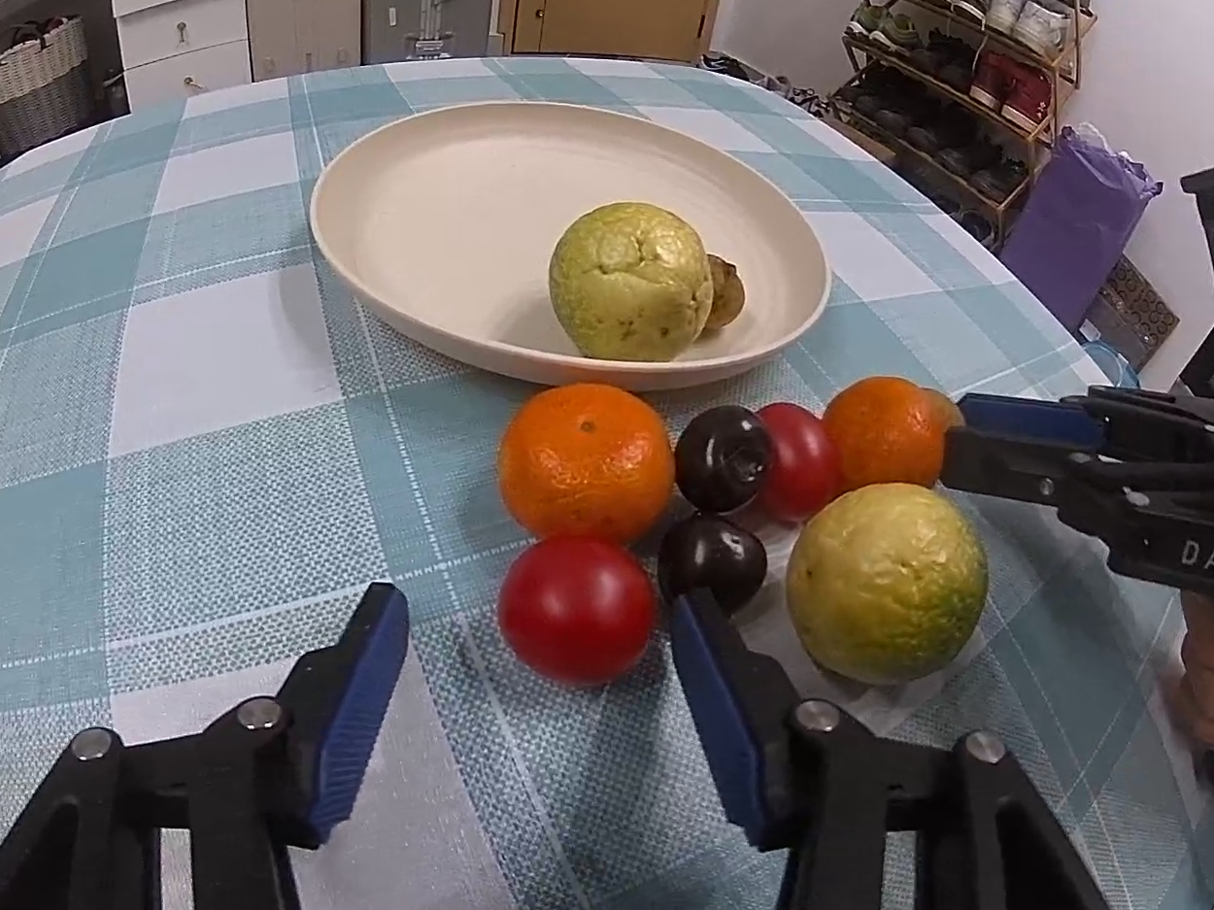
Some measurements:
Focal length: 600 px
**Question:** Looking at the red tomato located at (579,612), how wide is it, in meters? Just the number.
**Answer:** 0.034

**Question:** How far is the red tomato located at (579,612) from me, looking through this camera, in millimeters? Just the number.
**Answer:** 123

